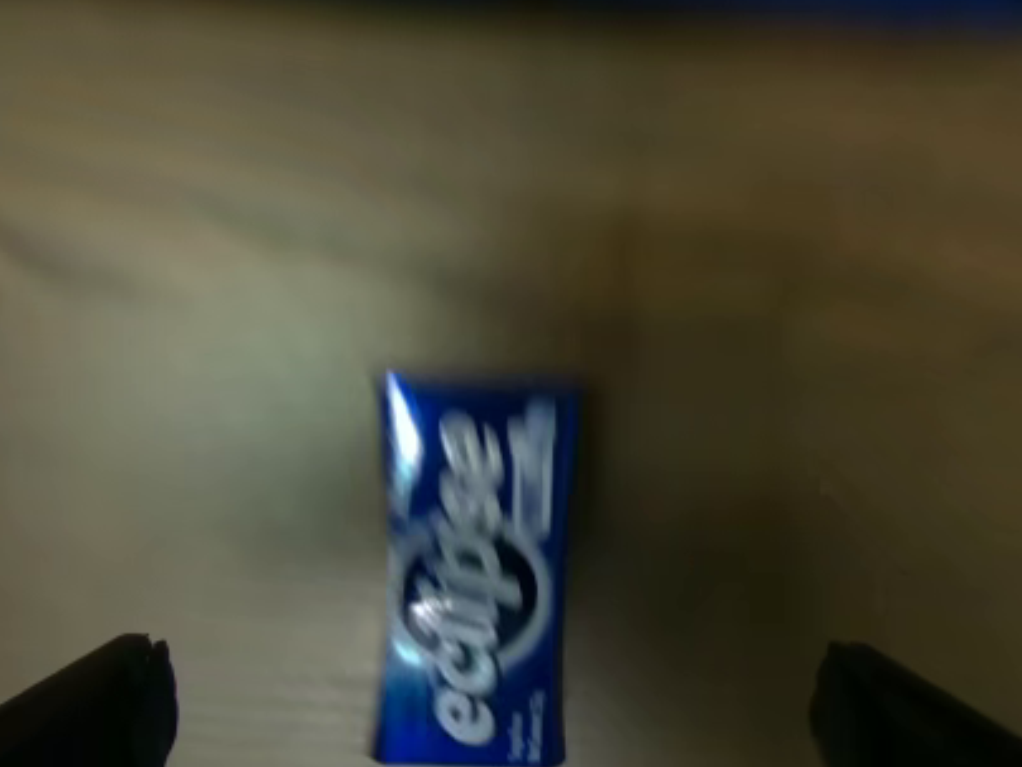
The real-world width of the blue rectangular candy packet at column 475, row 435 is close to 42 mm.
The overall length of the blue rectangular candy packet at column 475, row 435 works out to 93 mm.
